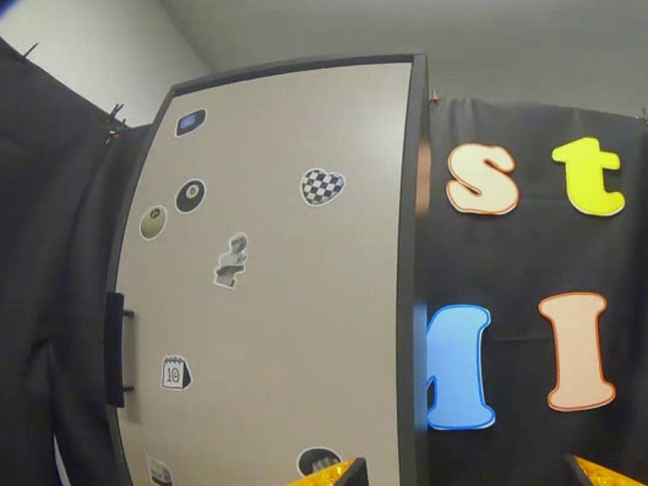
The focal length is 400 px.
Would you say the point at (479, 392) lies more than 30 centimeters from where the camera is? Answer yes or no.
yes
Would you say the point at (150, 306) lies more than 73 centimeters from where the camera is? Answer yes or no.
no
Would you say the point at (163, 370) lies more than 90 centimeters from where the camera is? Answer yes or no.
no
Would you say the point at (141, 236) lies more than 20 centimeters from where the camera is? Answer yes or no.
yes
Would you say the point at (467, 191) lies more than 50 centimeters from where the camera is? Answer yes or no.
yes
